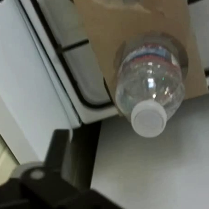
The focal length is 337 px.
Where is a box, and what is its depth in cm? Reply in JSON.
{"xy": [136, 16], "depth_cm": 34.8}
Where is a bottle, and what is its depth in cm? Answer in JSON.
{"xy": [150, 83], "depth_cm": 30.3}
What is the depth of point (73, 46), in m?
0.470
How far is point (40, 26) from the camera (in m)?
0.462
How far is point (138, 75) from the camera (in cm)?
31.1
